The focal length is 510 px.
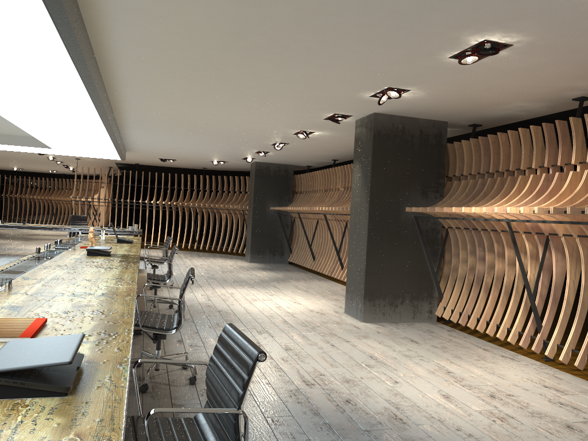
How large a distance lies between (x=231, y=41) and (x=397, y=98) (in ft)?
7.12

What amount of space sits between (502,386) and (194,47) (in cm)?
396

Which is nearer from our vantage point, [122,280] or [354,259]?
[122,280]

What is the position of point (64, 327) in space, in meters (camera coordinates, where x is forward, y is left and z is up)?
(2.42, 1.09, -0.55)

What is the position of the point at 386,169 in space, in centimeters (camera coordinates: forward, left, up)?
(680, -124, 56)

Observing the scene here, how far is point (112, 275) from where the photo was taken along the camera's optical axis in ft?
14.2

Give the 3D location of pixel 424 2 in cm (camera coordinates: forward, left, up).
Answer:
(330, -85, 136)

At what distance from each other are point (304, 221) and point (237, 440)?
466 inches

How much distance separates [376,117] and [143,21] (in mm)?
3620

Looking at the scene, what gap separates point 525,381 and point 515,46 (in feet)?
9.41

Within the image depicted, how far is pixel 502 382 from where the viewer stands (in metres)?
4.46

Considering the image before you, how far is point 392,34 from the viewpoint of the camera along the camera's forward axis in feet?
12.8

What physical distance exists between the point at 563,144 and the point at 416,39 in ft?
7.84

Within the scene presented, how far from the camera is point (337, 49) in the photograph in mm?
4326

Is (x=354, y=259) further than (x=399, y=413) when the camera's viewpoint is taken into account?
Yes

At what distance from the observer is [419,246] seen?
22.8 feet

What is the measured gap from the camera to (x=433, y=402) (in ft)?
12.6

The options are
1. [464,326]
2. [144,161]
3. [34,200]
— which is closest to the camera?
[464,326]

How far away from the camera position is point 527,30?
3658 millimetres

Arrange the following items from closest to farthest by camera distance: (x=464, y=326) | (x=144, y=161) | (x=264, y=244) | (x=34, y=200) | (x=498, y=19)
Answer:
(x=498, y=19) < (x=464, y=326) < (x=264, y=244) < (x=144, y=161) < (x=34, y=200)

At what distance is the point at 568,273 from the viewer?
516cm

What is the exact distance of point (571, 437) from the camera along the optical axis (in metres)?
3.34
